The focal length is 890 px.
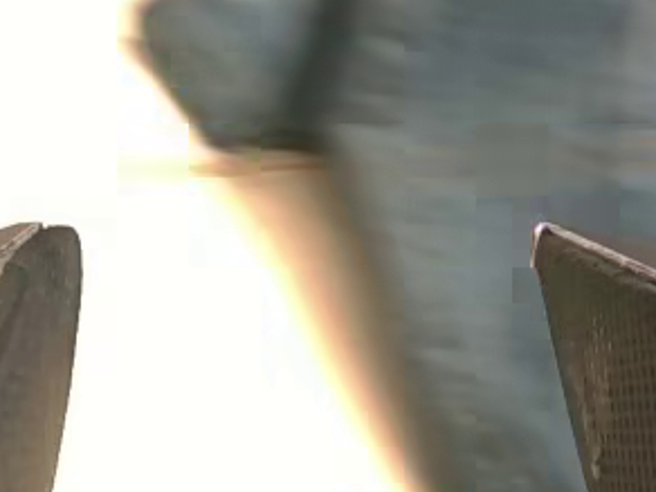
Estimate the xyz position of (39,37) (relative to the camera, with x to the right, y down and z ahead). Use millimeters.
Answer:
(-98, -71, 290)

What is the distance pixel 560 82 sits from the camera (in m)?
0.234

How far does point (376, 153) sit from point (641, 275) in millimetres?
140

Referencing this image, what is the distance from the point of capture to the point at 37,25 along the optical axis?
29.7 centimetres

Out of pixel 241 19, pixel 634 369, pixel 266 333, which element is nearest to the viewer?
pixel 634 369

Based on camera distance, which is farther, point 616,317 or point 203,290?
point 203,290

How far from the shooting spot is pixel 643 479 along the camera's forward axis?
0.078 meters

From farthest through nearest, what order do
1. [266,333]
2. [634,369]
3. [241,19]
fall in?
[241,19], [266,333], [634,369]

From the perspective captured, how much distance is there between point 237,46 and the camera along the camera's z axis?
0.263 m

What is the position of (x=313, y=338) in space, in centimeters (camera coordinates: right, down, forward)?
(-0.4, 2.1, 20.3)

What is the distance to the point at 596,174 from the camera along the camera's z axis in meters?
0.229

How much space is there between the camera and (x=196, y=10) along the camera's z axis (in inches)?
11.11

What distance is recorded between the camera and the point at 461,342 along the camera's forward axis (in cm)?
19.0

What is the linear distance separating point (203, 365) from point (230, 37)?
11.6cm

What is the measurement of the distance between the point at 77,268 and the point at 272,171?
0.151 metres

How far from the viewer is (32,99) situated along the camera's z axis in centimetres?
26.3

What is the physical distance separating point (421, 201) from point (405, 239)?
12 mm

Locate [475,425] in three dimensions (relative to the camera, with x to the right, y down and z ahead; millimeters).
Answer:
(29, 36, 179)

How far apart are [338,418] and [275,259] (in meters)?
0.050

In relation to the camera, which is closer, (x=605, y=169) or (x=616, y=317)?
(x=616, y=317)

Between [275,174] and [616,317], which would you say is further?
[275,174]

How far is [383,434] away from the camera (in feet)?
0.608

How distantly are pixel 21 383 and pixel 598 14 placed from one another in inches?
8.08
